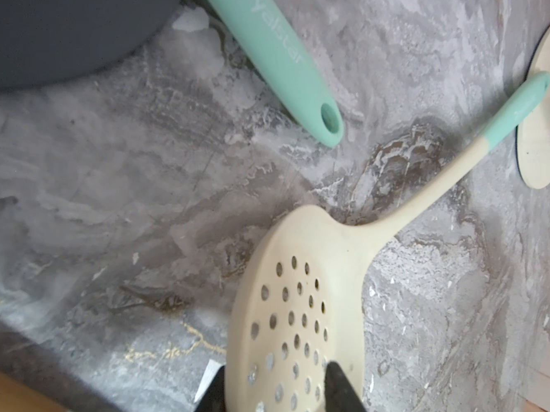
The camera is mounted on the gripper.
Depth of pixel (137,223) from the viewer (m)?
I'd say 0.096m.

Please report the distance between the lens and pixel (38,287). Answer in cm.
Somewhere near 8.5cm.

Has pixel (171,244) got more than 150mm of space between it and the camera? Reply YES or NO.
NO.

